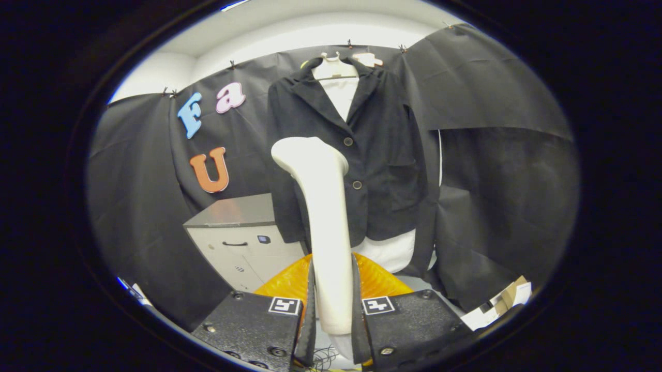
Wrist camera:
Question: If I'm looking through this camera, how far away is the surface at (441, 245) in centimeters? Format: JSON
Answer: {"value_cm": 81.9}

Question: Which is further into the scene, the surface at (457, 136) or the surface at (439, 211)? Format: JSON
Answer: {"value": "surface at (439, 211)"}

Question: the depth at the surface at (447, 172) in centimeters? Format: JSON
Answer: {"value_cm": 78.1}

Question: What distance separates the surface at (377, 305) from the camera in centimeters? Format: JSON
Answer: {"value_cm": 5.8}

